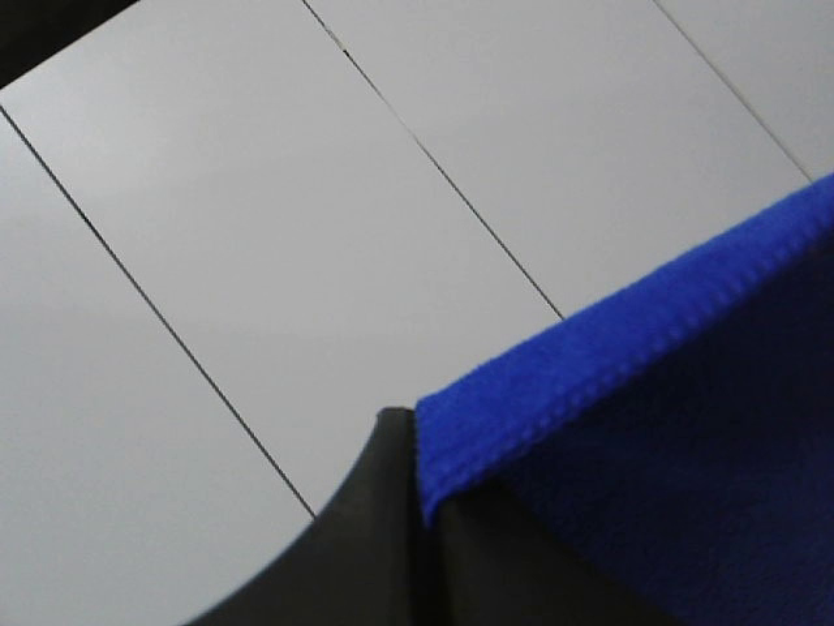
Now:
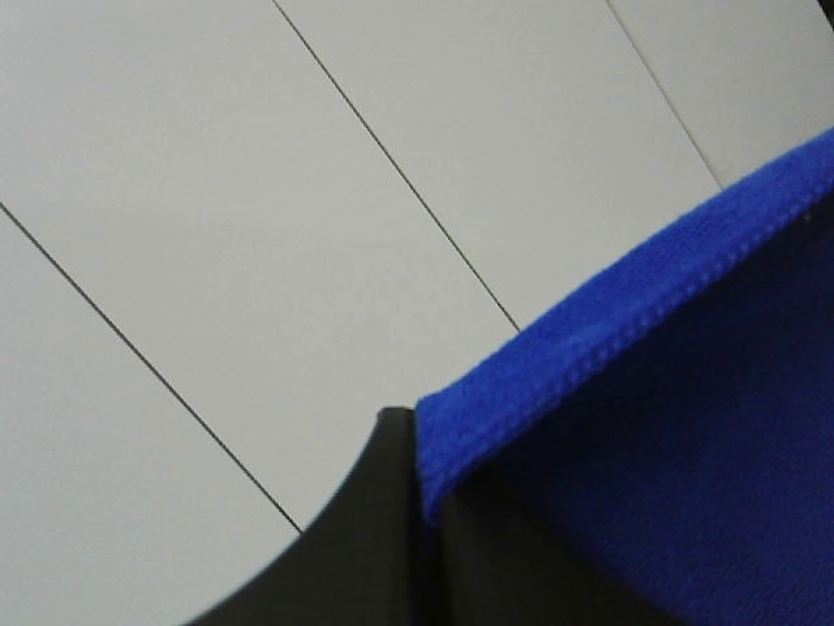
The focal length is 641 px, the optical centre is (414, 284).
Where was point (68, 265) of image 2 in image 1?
[218, 381]
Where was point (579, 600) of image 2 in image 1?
on the gripper
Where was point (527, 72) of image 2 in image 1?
[662, 181]
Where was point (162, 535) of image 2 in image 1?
out of view
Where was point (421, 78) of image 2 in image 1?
[551, 194]
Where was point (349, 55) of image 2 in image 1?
[480, 176]
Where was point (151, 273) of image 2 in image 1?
[291, 388]
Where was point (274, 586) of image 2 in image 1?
on the gripper
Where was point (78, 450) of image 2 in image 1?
[215, 569]
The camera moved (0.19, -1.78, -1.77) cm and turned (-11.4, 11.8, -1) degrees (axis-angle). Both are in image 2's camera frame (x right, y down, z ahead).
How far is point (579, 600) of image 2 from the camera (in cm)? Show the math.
In image 1: it moves with the camera, so can't triangulate
Depth by eye ≈ 6.2 cm
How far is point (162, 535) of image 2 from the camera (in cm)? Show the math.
In image 1: out of view, so can't triangulate
Depth by eye ≈ 79.4 cm
